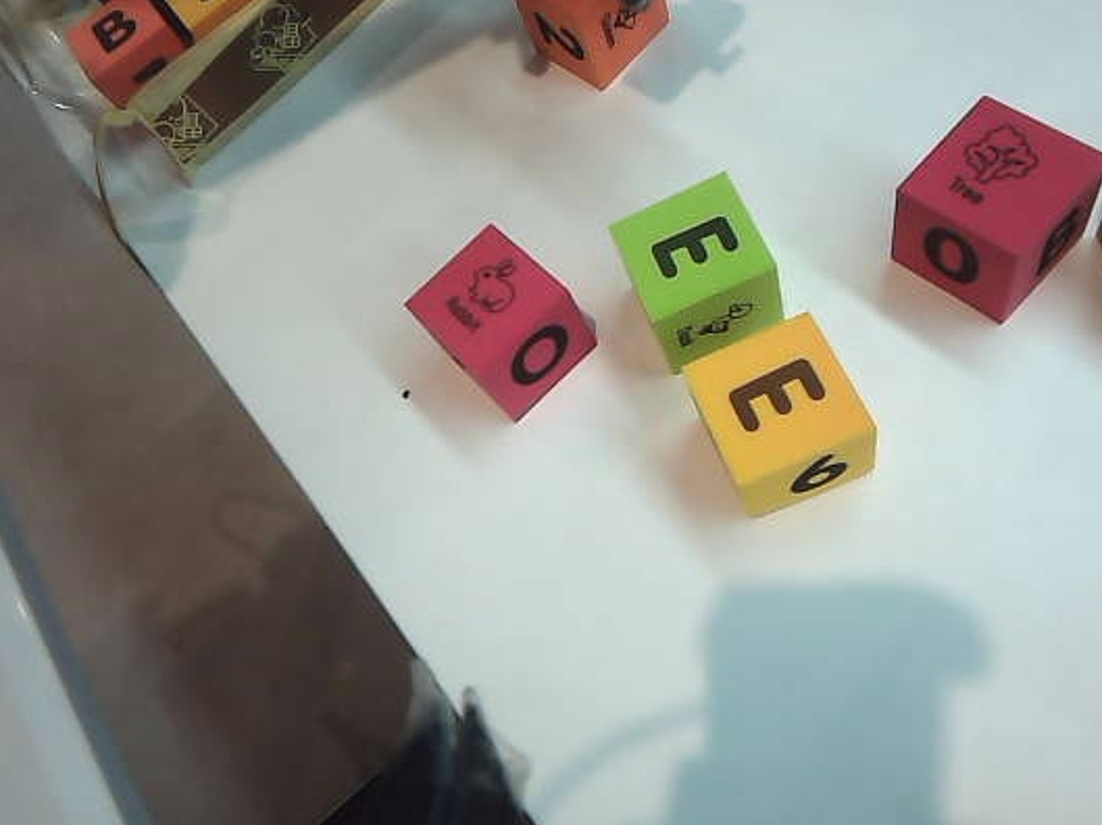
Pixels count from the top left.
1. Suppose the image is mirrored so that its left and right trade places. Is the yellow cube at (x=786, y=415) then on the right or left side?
left
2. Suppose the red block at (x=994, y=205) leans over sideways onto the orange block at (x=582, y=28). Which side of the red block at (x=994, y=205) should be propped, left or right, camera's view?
left
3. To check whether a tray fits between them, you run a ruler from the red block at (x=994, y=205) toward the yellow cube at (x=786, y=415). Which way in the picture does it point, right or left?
left
